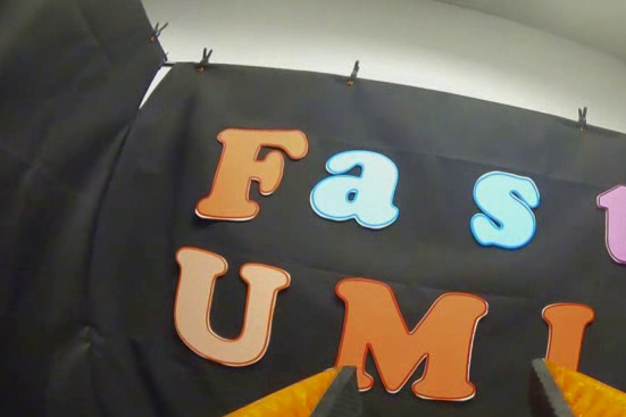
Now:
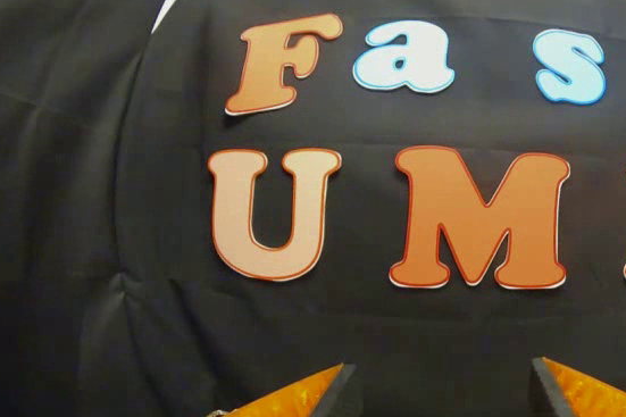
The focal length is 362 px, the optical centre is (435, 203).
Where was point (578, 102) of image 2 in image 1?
[506, 246]
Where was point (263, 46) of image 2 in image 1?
[235, 152]
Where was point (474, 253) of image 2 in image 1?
[395, 369]
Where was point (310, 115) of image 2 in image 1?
[269, 232]
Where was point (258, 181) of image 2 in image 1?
[218, 281]
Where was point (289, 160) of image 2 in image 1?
[246, 271]
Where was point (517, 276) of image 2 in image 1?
[431, 389]
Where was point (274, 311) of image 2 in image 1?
[221, 386]
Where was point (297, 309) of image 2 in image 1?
[241, 388]
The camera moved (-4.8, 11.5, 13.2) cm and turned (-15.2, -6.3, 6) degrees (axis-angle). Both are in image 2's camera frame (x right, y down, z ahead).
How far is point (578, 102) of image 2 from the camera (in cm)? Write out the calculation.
Match in image 1: (506, 246)
Lens distortion: too large to triangulate
Depth by eye ≈ 76.3 cm
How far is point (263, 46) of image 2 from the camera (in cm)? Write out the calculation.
Match in image 1: (235, 152)
Lens distortion: too large to triangulate
Depth by eye ≈ 84.0 cm
